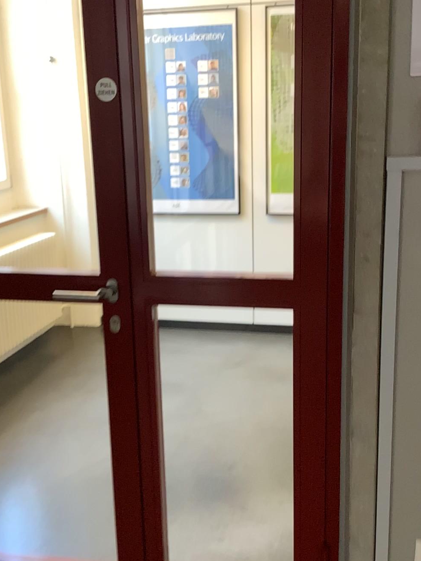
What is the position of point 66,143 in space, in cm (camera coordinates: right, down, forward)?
(-99, -94, 471)

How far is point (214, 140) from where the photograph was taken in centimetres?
450

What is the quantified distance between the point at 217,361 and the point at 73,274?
2.34 meters

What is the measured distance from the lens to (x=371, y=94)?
1.60 m

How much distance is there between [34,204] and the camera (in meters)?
4.86

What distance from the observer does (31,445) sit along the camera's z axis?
328 centimetres

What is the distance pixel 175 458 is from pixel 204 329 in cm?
185

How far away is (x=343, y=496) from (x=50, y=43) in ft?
12.3

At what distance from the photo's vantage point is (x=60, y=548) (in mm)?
2525

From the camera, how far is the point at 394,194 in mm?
1687

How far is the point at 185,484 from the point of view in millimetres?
2895

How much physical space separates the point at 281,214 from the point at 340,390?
109 inches

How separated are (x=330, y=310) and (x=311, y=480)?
0.51 metres

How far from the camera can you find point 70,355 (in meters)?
4.42

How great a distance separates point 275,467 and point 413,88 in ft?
6.26

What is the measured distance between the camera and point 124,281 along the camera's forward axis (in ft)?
6.37

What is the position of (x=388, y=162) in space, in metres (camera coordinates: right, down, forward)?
(0.43, -0.28, 1.66)

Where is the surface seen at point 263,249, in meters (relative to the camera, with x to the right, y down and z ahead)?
(0.35, -0.21, 4.61)
